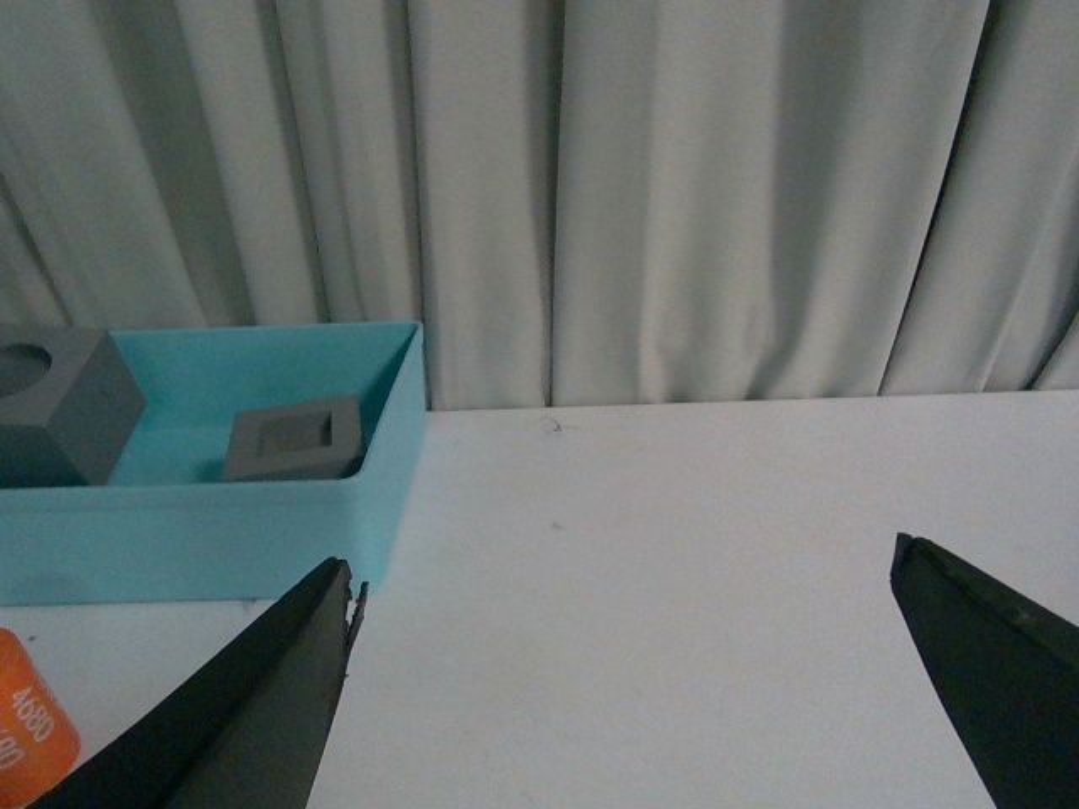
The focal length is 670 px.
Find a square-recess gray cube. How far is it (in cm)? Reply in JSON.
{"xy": [312, 439], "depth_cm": 48.0}
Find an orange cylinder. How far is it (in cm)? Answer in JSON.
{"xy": [39, 737], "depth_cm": 33.0}
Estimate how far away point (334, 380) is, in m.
0.605
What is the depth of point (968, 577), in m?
0.087
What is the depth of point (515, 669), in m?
0.405
